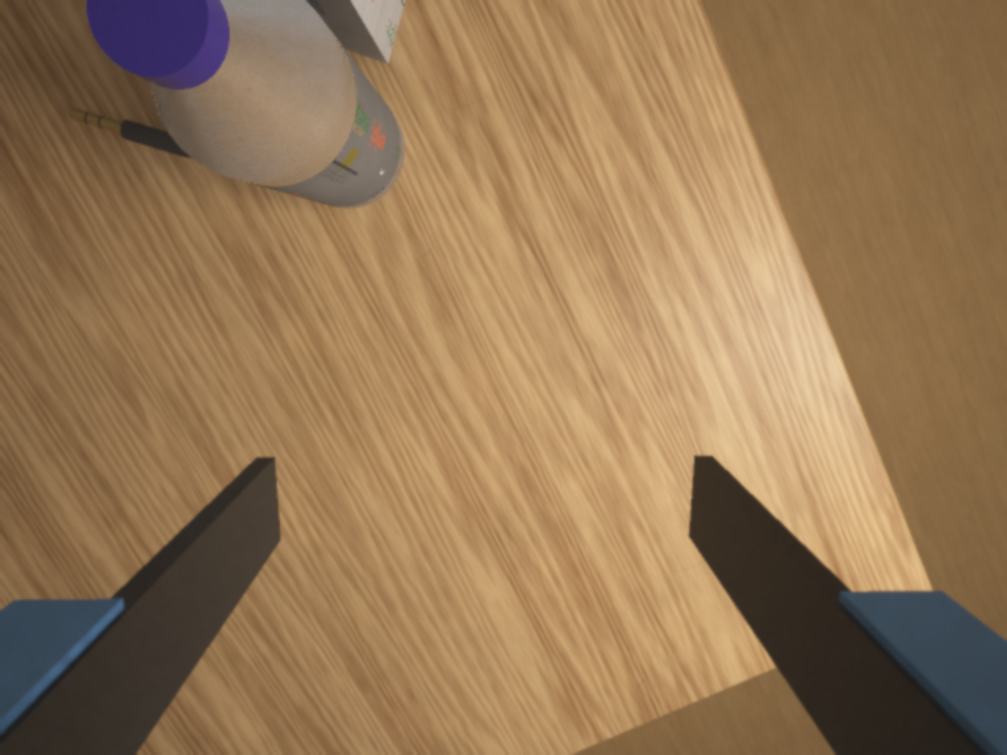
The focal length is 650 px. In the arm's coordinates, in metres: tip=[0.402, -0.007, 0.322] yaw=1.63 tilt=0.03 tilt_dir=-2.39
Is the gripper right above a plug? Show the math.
Plug: at (131, 131)
Spot straight below the gripper: (494, 347)
Offset right in the picture ≈ -0.199 m
Offset up in the picture ≈ 0.119 m
Picture right, in the arm's axes = (cos(yaw), sin(yaw)) = (cos(1.63), sin(1.63)) = (-0.059, 0.998)
Picture up, in the arm's axes = (-sin(yaw), cos(yaw)) = (-0.998, -0.059)
Move = offset right × picture right + offset up × picture up = -0.199 × (-0.059, 0.998) + 0.119 × (-0.998, -0.059) = (-0.107, -0.206) m
Goal = tip + move = (0.402, -0.007) + (-0.107, -0.206) = (0.295, -0.213) m
Length of the move = √((-0.107)² + (-0.206)²) = 0.232 m
Lined up (within 0.02 m)? 0.232 ≥ 0.02, so no
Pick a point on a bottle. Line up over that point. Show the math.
Bottle: at (258, 93)
Spot straight below the gripper: (494, 347)
Offset right in the picture ≈ -0.070 m
Offset up in the picture ≈ 0.102 m
Picture right, in the arm's axes = (cos(yaw), sin(yaw)) = (cos(1.63), sin(1.63)) = (-0.059, 0.998)
Picture up, in the arm's axes = (-sin(yaw), cos(yaw)) = (-0.998, -0.059)
Move = offset right × picture right + offset up × picture up = -0.070 × (-0.059, 0.998) + 0.102 × (-0.998, -0.059) = (-0.098, -0.076) m
Goal = tip + move = (0.402, -0.007) + (-0.098, -0.076) = (0.304, -0.083) m
Length of the move = √((-0.098)² + (-0.076)²) = 0.124 m
Lined up already (within 0.02 m)? 0.124 ≥ 0.02, so no
